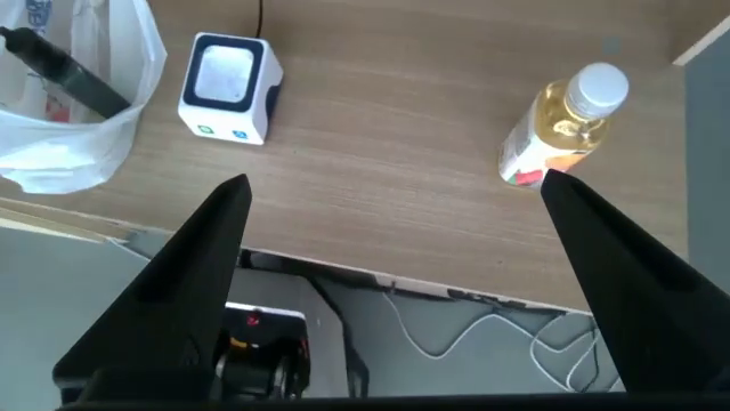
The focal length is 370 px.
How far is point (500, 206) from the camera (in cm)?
45.0
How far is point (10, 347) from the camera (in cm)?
113.3
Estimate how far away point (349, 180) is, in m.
0.462
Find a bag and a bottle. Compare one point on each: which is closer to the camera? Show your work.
Bag: pixel (64, 147), depth ≈ 40.7 cm
Bottle: pixel (561, 129), depth ≈ 31.7 cm
Comparison: 31.7 < 40.7
Closer: bottle
